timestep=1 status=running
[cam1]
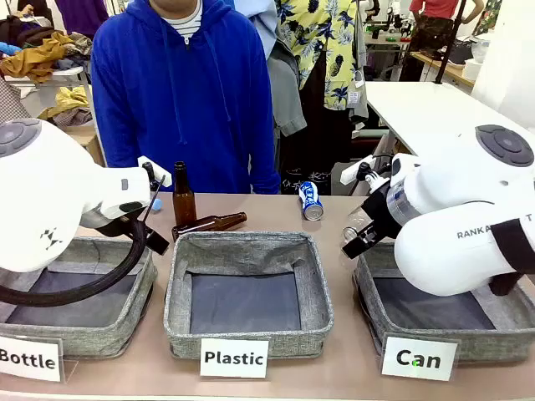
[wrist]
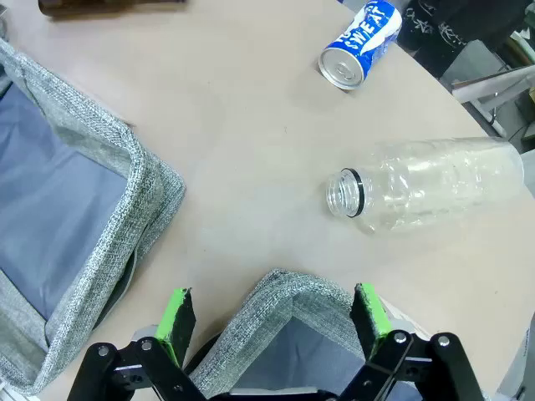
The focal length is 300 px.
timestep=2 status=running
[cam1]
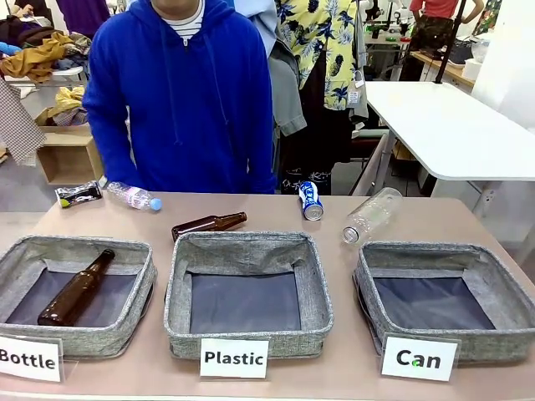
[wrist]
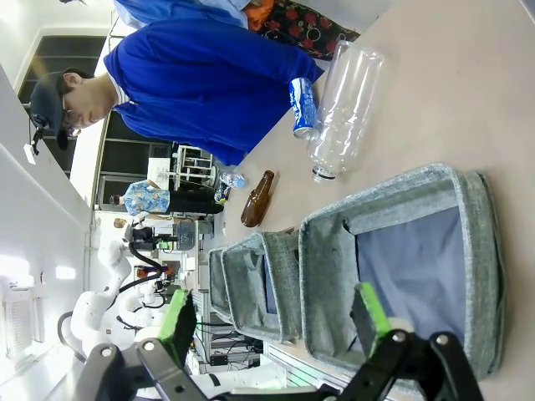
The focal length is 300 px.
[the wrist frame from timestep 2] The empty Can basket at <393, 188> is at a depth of 301 millimeters.
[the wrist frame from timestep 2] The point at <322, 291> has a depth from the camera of 465 millimeters.
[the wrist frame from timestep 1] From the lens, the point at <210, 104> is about 280 millimeters away.
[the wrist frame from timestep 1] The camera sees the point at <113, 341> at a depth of 232 millimeters.
